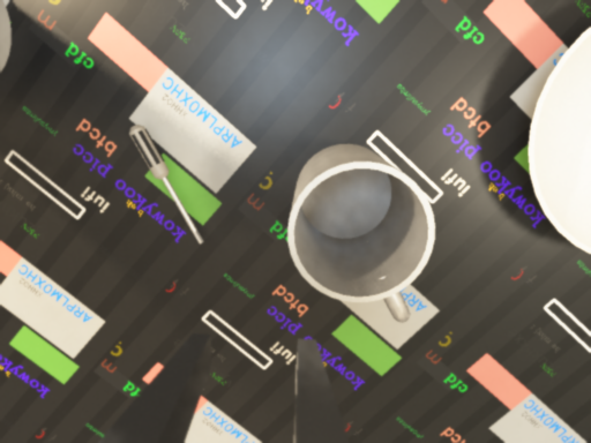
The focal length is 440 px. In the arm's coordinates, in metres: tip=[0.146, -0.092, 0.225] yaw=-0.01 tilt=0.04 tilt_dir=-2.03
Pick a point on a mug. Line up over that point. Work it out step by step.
Mug: at (359, 227)
Spot straight below the gripper: (291, 195)
Error right in the image ≈ 0.050 m
Error up in the image ≈ -0.020 m
Image right, in the arm's axes = (cos(yaw), sin(yaw)) = (cos(-0.01), sin(-0.01)) = (1.000, -0.010)
Image up, in the arm's axes = (-sin(yaw), cos(yaw)) = (0.010, 1.000)
Move = error right * image right + error up * image up = 0.050 * (1.000, -0.010) + (-0.020) * (0.010, 1.000) = (0.050, -0.021) m
Goal = tip + move = (0.146, -0.092) + (0.050, -0.021) = (0.196, -0.113) m
Length of the move = sqrt(0.050^2 + (-0.021)^2) = 0.054 m
Lined up to begin with (within 0.02 m)? 0.054 >= 0.02, so no
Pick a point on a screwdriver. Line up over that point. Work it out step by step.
Screwdriver: at (158, 167)
Spot straight below the gripper: (291, 195)
Error right in the image ≈ -0.092 m
Error up in the image ≈ 0.017 m
Image right, in the arm's axes = (cos(yaw), sin(yaw)) = (cos(-0.01), sin(-0.01)) = (1.000, -0.010)
Image up, in the arm's axes = (-sin(yaw), cos(yaw)) = (0.010, 1.000)
Move = error right * image right + error up * image up = -0.092 * (1.000, -0.010) + 0.017 * (0.010, 1.000) = (-0.092, 0.018) m
Goal = tip + move = (0.146, -0.092) + (-0.092, 0.018) = (0.054, -0.074) m
Length of the move = sqrt((-0.092)^2 + 0.018^2) = 0.094 m
Lined up to begin with (within 0.02 m)? 0.094 >= 0.02, so no
